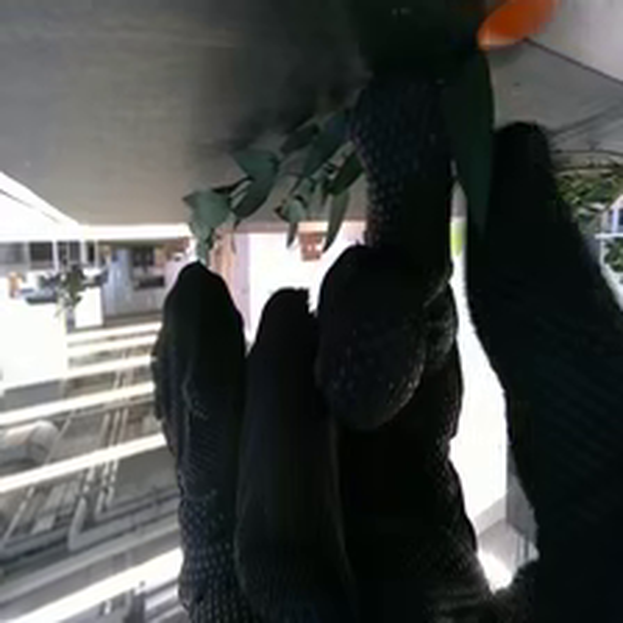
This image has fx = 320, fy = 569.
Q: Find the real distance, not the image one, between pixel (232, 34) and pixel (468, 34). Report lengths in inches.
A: 2.0 in
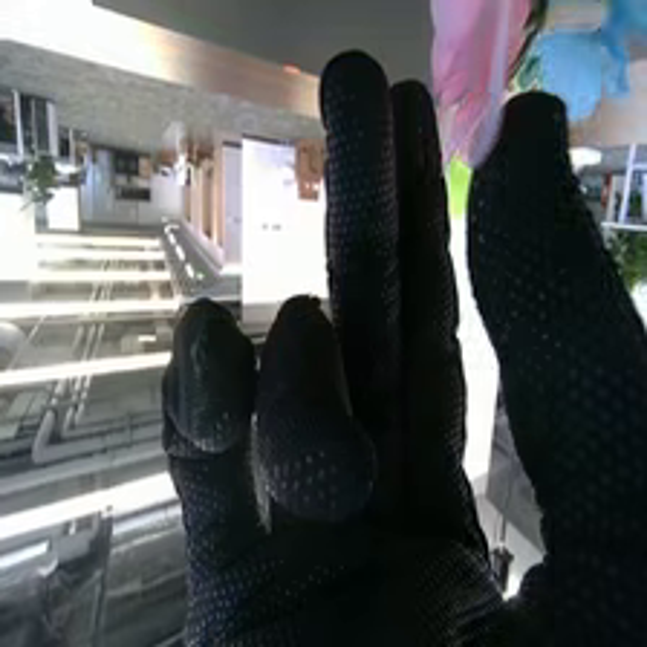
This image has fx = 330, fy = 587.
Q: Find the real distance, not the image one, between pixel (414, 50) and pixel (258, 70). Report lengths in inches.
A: 5.4 in
